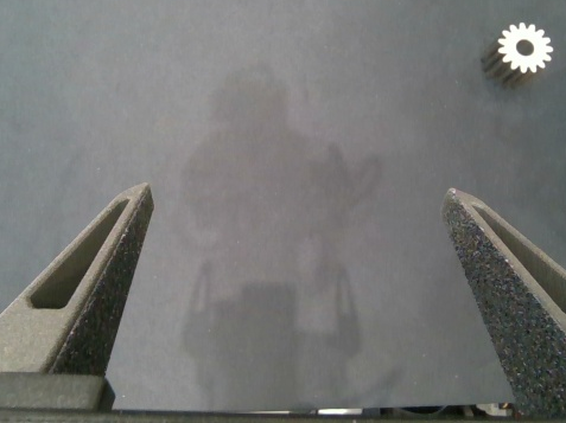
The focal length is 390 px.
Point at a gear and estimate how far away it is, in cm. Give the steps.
Position in the image: (515, 59)
Edge pixels: (499, 39), (537, 71)
Apparent size = sqrt((537 - 499)^2 + (71 - 39)^2) = 50 px
Real size ≈ 3.9 cm
Distance = focal length * real size / apparent size = 390 * 3.9 / 50 = 30.4 cm
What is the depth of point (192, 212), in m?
0.302
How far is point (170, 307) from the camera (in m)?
0.290
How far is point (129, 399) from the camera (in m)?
0.278
